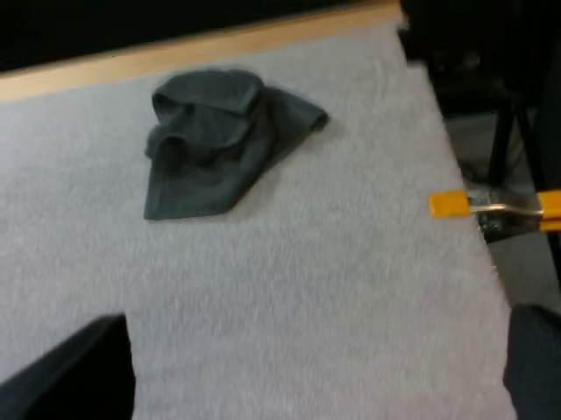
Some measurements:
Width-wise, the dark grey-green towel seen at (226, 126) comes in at 6 inches.
